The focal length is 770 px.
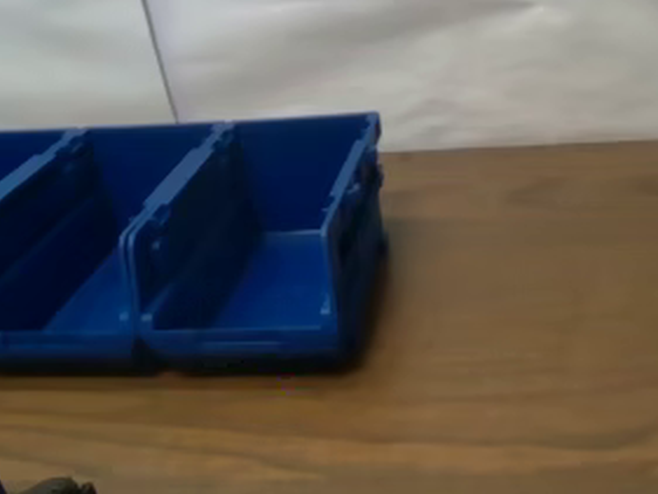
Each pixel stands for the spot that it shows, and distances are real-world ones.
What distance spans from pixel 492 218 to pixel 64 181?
0.881 ft

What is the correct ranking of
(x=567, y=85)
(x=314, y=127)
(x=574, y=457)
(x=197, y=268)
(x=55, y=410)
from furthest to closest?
1. (x=567, y=85)
2. (x=314, y=127)
3. (x=197, y=268)
4. (x=55, y=410)
5. (x=574, y=457)

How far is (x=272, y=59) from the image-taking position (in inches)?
23.81

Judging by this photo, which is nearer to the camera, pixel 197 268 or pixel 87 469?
pixel 87 469

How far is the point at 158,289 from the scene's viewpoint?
0.401 m

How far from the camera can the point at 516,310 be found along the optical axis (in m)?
0.413

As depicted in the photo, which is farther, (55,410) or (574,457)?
(55,410)

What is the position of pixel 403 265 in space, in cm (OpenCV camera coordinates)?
(4.8, 1.2, 47.4)

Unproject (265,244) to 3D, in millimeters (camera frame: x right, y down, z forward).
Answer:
(-39, -1, 518)

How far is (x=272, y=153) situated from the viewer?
19.78 inches

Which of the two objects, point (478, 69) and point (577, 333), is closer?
point (577, 333)

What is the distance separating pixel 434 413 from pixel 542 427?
51 millimetres

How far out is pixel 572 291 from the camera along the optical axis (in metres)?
0.420

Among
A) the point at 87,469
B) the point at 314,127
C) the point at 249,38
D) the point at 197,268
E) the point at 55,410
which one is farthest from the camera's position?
the point at 249,38

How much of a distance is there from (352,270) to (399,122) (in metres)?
0.240

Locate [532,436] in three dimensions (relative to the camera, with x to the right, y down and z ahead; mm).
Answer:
(91, 85, 331)

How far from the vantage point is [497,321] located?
408 millimetres

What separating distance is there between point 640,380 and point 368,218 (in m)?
0.174

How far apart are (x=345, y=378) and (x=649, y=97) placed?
0.340 metres

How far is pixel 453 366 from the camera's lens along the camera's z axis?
15.08 inches

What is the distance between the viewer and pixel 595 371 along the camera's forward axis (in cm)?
36.0

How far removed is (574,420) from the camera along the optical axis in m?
0.334

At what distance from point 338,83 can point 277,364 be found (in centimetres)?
27.2
